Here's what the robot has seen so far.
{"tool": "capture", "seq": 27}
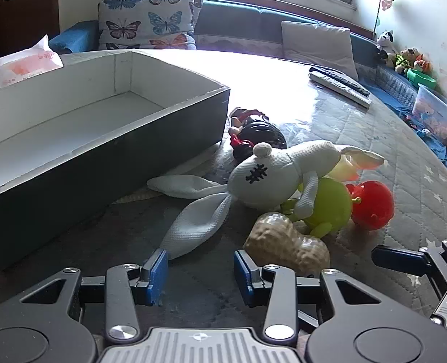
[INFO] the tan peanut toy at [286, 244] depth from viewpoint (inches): 7
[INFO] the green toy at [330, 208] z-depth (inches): 8
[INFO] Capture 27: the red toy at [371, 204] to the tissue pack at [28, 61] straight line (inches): 21
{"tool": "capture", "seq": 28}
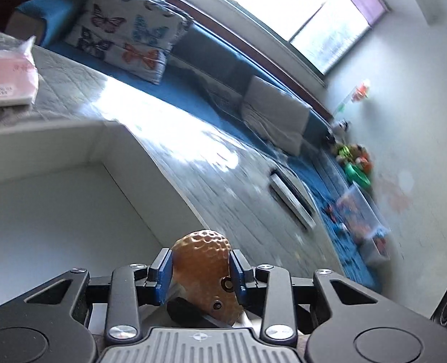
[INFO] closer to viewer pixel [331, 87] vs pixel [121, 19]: pixel [121, 19]
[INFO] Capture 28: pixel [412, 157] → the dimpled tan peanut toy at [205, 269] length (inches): 91
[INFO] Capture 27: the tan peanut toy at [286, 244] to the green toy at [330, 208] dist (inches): 2
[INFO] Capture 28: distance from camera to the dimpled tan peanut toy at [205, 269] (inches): 6
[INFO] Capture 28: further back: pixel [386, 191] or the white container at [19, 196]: pixel [386, 191]
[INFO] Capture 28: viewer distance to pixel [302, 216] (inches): 24
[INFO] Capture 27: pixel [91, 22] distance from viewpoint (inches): 54
